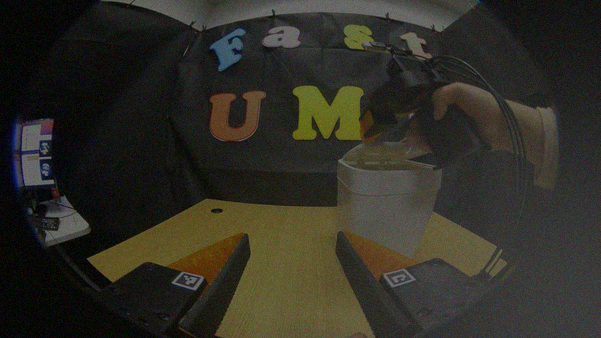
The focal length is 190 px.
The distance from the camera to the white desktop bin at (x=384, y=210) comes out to 26.3 centimetres.
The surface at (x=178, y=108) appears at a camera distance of 76.4 centimetres.
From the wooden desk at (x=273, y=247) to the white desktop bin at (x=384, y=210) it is 31.3 centimetres.
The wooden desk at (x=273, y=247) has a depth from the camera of 43.8 centimetres.
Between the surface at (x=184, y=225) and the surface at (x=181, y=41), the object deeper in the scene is the surface at (x=181, y=41).
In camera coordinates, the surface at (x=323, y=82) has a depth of 80.1 centimetres.
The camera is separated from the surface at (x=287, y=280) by 31.1 centimetres.
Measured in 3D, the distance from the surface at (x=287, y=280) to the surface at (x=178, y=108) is 99.6 centimetres.
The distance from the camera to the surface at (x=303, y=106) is 81.1 centimetres.
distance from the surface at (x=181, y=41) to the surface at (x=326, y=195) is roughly 133.2 centimetres
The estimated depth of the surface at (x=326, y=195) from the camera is 81.6 centimetres.
